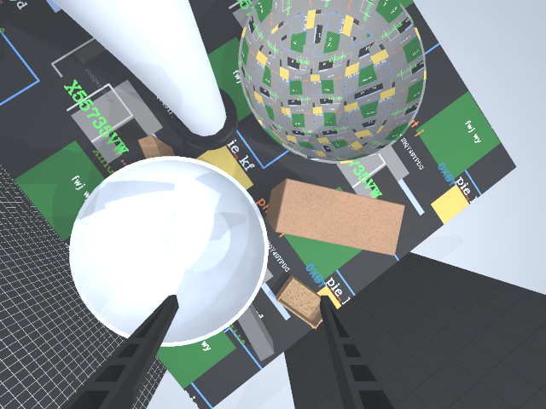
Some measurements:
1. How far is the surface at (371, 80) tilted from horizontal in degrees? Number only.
48
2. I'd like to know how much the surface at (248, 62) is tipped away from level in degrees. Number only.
65
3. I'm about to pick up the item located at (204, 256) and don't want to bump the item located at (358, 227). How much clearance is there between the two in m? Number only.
0.006
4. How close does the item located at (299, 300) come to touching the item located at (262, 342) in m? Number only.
0.036
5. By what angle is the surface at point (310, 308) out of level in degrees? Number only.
0
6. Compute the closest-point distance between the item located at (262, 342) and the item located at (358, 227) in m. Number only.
0.114
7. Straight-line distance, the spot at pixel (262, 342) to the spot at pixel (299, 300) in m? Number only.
0.078
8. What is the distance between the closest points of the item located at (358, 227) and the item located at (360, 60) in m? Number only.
0.036
